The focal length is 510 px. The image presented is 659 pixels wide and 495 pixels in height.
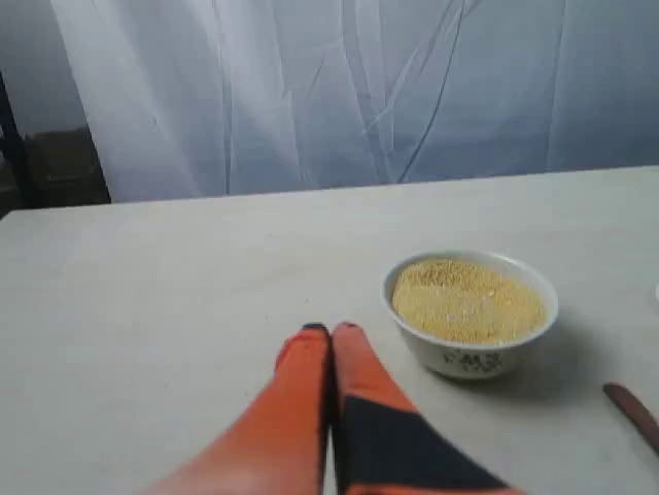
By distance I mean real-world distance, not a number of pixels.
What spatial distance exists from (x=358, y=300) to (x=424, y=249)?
11.3 cm

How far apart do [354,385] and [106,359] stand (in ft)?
1.287

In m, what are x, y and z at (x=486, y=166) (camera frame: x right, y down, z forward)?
(0.255, -0.093, 0.816)

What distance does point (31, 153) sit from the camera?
0.935m

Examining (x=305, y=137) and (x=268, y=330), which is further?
(x=305, y=137)

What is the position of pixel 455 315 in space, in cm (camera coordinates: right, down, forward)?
(9.5, 6.7, 37.6)

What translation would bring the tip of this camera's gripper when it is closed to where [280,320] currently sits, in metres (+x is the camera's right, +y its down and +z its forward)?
(-0.043, 0.053, 0.330)

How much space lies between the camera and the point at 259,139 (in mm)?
797

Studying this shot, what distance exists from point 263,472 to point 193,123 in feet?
2.541

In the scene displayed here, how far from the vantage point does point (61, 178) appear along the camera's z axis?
830 millimetres

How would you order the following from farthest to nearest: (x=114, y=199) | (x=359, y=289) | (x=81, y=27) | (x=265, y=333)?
(x=114, y=199)
(x=81, y=27)
(x=359, y=289)
(x=265, y=333)

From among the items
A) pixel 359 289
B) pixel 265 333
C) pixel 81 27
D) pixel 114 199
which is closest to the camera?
pixel 265 333

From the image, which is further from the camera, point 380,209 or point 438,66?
point 438,66

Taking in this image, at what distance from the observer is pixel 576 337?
1.327 ft

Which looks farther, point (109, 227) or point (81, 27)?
point (81, 27)

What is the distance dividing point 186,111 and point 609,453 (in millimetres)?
682

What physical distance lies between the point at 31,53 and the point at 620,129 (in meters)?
0.933

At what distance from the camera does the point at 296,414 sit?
78 mm

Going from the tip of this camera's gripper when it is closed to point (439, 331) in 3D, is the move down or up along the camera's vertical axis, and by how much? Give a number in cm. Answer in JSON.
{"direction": "down", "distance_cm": 4.3}

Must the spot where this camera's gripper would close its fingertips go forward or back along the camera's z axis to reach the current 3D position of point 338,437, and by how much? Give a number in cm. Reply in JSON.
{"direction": "back", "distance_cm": 2.5}

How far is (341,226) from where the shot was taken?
59.8cm

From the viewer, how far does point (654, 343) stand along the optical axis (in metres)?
0.392

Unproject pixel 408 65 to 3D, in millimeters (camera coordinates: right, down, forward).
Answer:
(118, -233, 744)

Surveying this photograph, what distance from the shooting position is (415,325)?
0.361 meters

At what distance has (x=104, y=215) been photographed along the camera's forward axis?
2.225 ft

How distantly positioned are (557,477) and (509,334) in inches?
3.41

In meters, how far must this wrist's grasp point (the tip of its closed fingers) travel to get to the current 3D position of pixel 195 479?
0.062
